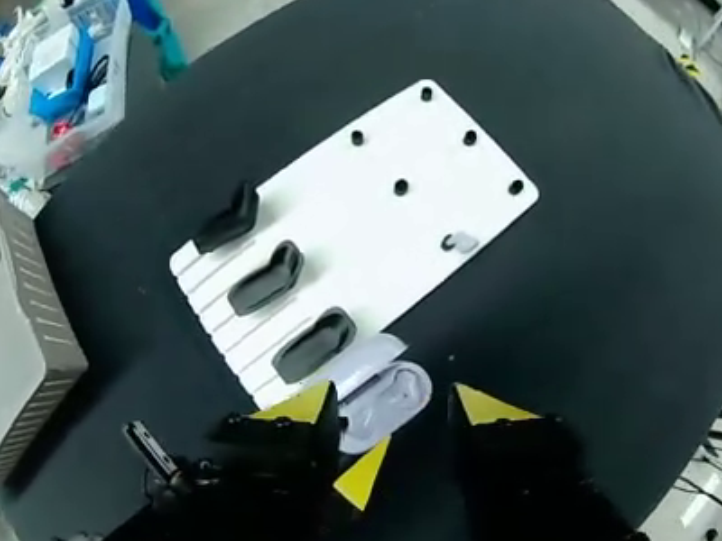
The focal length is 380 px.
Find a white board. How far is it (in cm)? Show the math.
Position in the image: (369, 240)
Opposite edges: (294, 160), (406, 309)
Apparent size = √((406 − 294)² + (309 − 160)²) = 186 px
Actual size ≈ 16.0 cm
Distance from the camera = focal length × actual size ÷ apparent size = 380 × 16.0 ÷ 186 = 32.7 cm
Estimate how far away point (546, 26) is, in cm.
39.6
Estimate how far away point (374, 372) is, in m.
0.139
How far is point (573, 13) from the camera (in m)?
0.409
